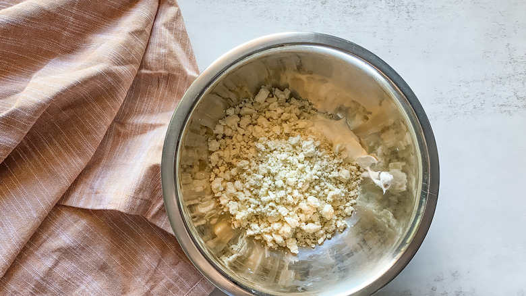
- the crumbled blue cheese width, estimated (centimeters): 13.0
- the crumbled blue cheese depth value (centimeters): 43.3
